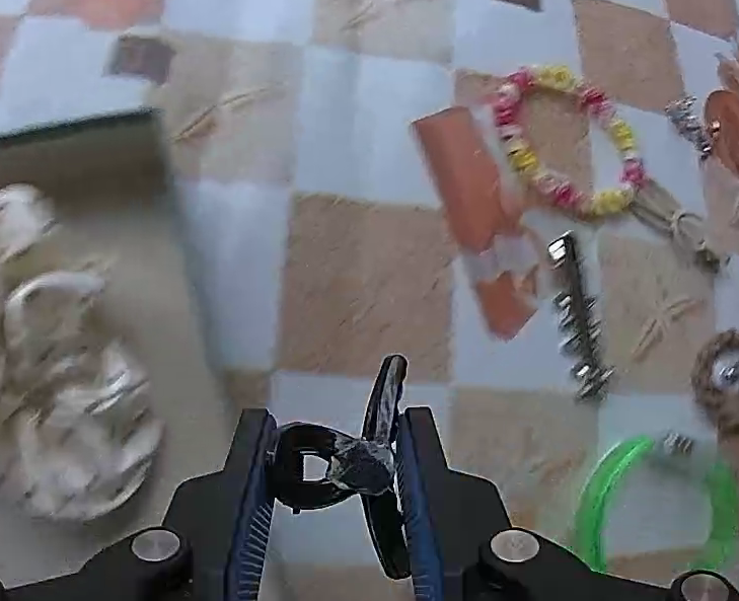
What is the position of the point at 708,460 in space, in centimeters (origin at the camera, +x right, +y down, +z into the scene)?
(14.9, 7.2, 24.0)

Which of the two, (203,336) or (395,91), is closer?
(203,336)

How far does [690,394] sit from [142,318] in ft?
0.732

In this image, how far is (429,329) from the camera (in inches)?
8.98

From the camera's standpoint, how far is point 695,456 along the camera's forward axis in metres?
0.238

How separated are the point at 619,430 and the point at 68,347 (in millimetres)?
204

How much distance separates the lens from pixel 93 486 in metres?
0.167

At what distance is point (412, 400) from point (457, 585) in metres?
0.147

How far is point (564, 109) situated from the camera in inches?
10.31

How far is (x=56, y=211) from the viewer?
200mm

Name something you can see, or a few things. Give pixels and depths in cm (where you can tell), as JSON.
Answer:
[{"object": "silver clip", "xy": [580, 324], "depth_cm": 24.1}, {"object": "green bangle", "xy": [656, 502]}, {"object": "pink-yellow bead bracelet", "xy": [570, 157]}, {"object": "cream dotted scrunchie", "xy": [38, 355], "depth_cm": 16.3}]

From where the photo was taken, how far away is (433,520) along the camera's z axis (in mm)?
86

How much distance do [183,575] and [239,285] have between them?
5.95 inches

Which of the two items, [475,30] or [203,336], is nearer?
[203,336]

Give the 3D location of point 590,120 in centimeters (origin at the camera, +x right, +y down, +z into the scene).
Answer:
(10.1, -8.1, 26.4)

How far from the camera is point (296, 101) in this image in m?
0.237

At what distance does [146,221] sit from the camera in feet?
0.677
